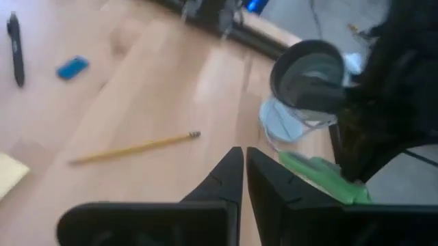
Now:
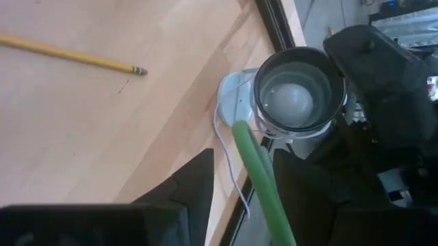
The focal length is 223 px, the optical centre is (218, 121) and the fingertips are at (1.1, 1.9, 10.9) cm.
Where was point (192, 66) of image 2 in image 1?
[230, 113]
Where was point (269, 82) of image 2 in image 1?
[286, 85]
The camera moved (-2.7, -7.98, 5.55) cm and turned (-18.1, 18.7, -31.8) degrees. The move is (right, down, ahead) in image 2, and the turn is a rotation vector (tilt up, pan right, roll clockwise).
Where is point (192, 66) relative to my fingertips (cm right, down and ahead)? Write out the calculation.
Same point in image 1: (230, 113)
Lens distortion: small
With the camera's turn undone = (230, 113) rotated by (18.1, -18.7, 31.8) degrees = (181, 28)
Disparity in y = 28 - 66 = -38 px
Pixels from centre = 28 - 121 = -93 px
Depth = (focal length × move down - pixels from centre × move ahead) / disparity = (223 × (-7.98) - (-93) × 5.55) / (-38) = (-1779.54 - (-516.15)) / (-38) = -1263.39 / (-38) = 33.2 cm
Right of the camera = (x - centre x) × depth / focal length = (192 - 218) × 33.2 / 223 = -3.9 cm
Down from the camera = (y - centre y) × depth / focal length = (66 - 121) × 33.2 / 223 = -8.2 cm
Offset = (right, down, depth) - fingertips = (-3.9, -8.2, 33.2) - (1.1, 1.9, 10.9) = (-5.0, -10.1, 22.3) cm
Would closing now pinch that exact spot? no
